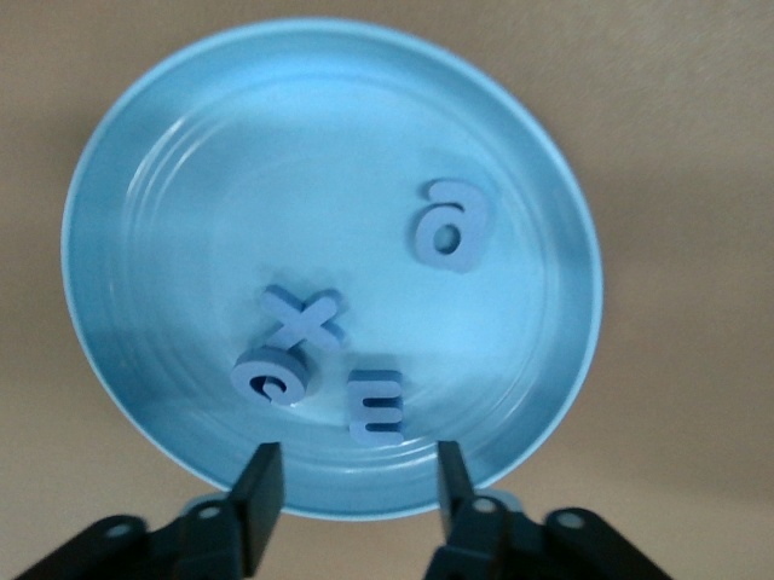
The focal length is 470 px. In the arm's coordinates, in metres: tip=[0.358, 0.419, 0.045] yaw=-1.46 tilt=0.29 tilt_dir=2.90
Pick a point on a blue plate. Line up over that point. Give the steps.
Blue plate: pixel (145, 157)
Going straight down, the gripper lands at: (372, 397)
Offset right in the image: about -0.079 m
Offset up in the image: about 0.099 m
Image right, in the arm's axes = (cos(yaw), sin(yaw)) = (cos(-1.46), sin(-1.46)) = (0.111, -0.994)
Image up, in the arm's axes = (-sin(yaw), cos(yaw)) = (0.994, 0.111)
Move = offset right * image right + offset up * image up = -0.079 * (0.111, -0.994) + 0.099 * (0.994, 0.111) = (0.090, 0.090) m
Goal = tip + move = (0.358, 0.419) + (0.090, 0.090) = (0.448, 0.509) m
Distance to move = sqrt(0.090^2 + 0.090^2) = 0.127 m
Already lined up (within 0.02 m)? 0.127 >= 0.02, so no
